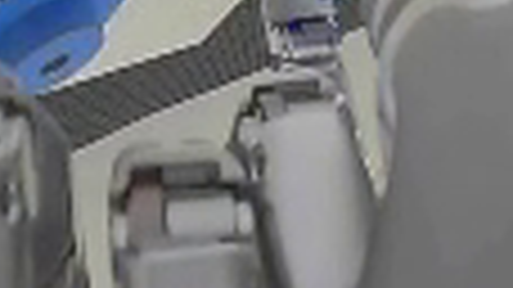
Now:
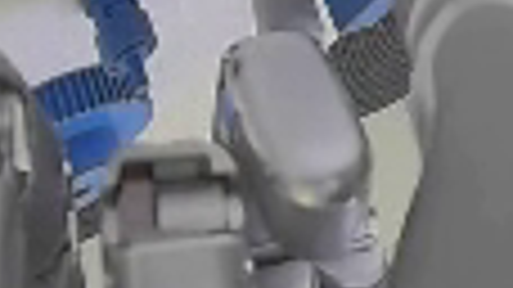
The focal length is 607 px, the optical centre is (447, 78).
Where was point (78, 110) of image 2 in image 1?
out of view
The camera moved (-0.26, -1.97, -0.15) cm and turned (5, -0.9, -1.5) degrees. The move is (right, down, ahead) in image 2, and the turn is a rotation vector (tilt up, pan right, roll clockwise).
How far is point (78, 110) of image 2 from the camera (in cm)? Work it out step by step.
Same point in image 1: out of view, so can't triangulate
Estimated depth ≈ 15.0 cm
